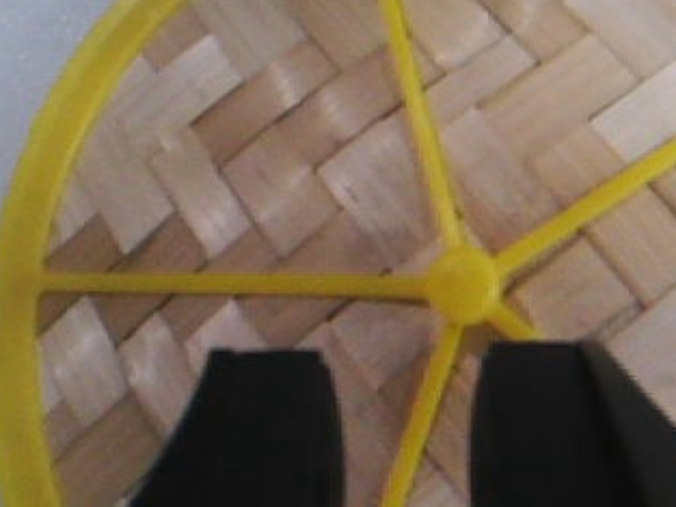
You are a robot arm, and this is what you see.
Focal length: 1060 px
> Estimate the true distance between the lid @ (x=655, y=76) and the surface at (x=601, y=210).
About 1.3 inches.
> What is the distance between the surface at (x=623, y=423) and the surface at (x=186, y=426), measured point to point?
About 1.5 inches.
> Out of the surface at (x=307, y=320) and the surface at (x=532, y=439), which one is the farther away?
The surface at (x=307, y=320).
